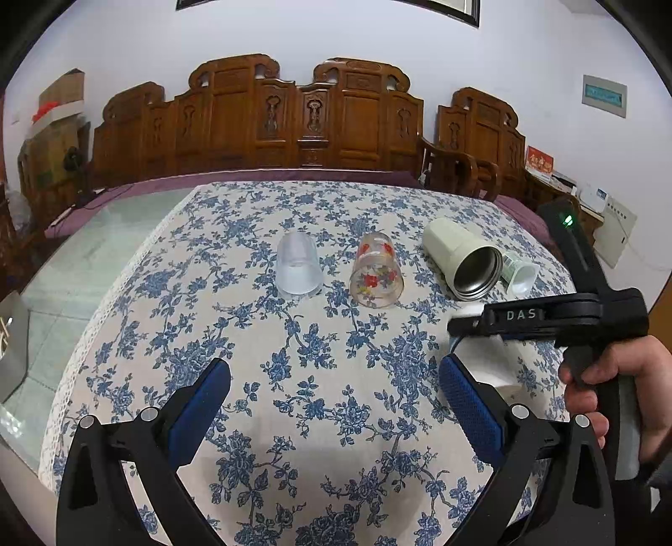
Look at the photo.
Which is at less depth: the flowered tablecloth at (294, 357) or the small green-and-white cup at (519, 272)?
flowered tablecloth

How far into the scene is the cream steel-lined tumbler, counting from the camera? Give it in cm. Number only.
30.5

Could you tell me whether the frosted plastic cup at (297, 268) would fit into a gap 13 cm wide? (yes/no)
yes

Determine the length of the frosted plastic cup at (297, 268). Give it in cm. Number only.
8.7

